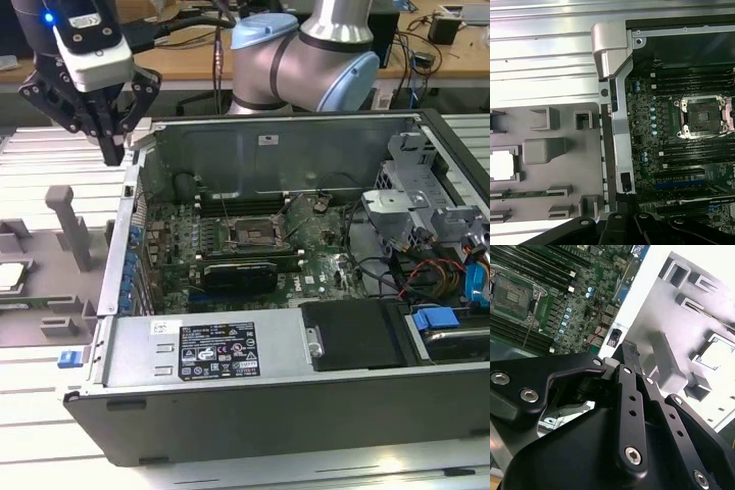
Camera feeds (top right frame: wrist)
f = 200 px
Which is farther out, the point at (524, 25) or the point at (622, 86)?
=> point at (524, 25)
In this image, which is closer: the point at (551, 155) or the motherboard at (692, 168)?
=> point at (551, 155)
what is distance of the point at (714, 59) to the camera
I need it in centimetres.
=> 33.6
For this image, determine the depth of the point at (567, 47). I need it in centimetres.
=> 38.3
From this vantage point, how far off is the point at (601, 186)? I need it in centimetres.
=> 36.6
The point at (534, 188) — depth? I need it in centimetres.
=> 36.3
